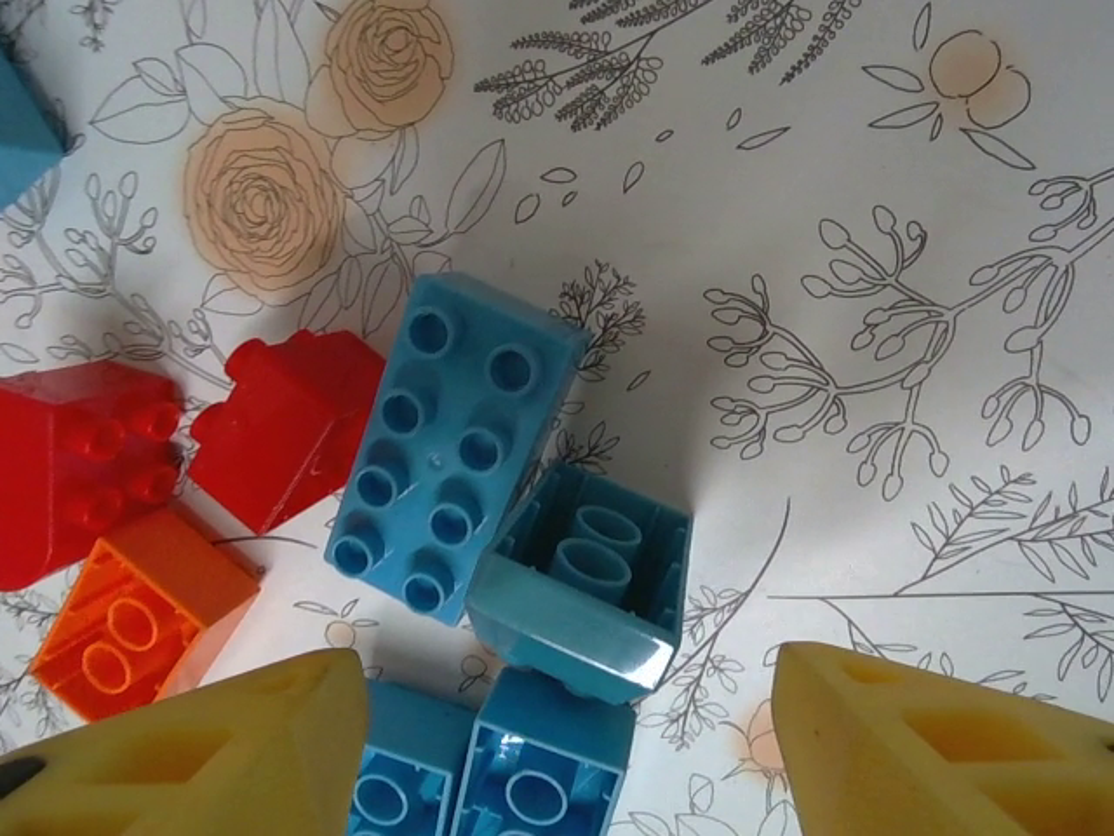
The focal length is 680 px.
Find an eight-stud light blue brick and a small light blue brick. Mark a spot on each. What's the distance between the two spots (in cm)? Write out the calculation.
Eight-stud light blue brick: at (28, 143), depth ≈ 14.3 cm
Small light blue brick: at (550, 749), depth ≈ 13.2 cm
Offset in the image plane ≈ 16.6 cm
Depth offset = 14.3 - 13.2 = 1.1 cm
Straight-line distance = √(offset in the image plane² + depth offset²) = √(16.6² + 1.1²) = 16.6 cm
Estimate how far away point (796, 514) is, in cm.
13.5
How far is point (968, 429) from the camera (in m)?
0.125
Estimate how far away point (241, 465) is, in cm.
12.4
